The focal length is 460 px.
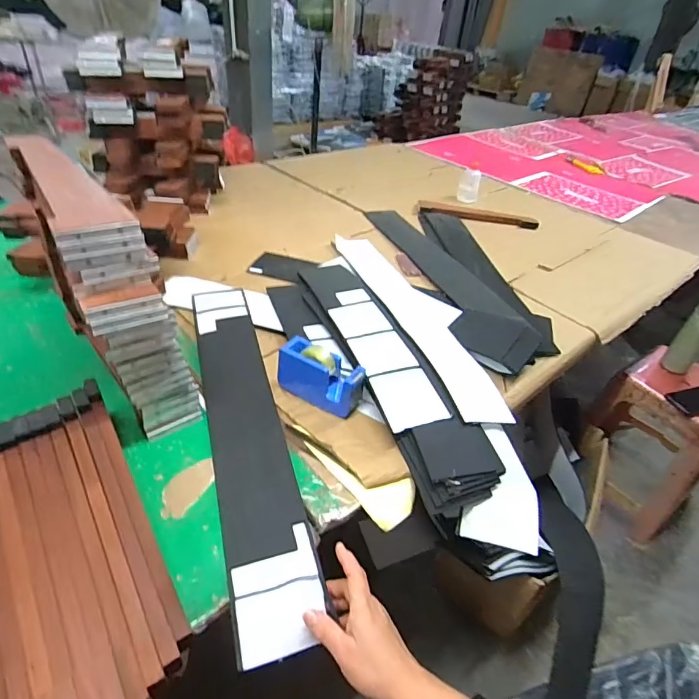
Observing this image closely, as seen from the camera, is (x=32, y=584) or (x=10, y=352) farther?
(x=10, y=352)

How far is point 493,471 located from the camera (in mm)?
610

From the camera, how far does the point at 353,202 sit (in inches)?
55.60

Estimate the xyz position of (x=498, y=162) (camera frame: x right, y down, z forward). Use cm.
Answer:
(60.5, -75.7, 184.4)

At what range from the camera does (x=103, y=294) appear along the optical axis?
50.0 cm

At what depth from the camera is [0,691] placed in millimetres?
364

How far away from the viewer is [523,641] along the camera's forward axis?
1027 millimetres

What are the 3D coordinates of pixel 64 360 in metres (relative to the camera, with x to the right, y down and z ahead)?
(-0.457, 0.018, 0.734)

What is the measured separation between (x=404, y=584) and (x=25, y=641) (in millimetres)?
926

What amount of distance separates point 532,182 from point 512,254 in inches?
26.41

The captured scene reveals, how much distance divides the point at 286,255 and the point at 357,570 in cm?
76.0

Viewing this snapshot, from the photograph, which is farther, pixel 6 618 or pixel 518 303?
pixel 518 303

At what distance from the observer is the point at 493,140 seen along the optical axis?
2.10 m

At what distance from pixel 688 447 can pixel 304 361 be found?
3.438ft

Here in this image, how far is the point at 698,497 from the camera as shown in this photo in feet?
4.91

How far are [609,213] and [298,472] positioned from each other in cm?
142.9

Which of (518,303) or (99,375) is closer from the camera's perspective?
(99,375)

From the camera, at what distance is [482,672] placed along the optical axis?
3.468ft

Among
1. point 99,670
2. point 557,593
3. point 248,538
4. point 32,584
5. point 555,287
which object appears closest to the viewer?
point 99,670

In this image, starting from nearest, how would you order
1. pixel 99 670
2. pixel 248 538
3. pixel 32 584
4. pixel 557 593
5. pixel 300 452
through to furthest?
pixel 99 670 < pixel 32 584 < pixel 248 538 < pixel 300 452 < pixel 557 593

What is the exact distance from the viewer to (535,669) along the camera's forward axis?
102.2cm

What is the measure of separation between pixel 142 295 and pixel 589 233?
48.81 inches

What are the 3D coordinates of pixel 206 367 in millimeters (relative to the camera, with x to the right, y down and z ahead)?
(-235, 29, 749)
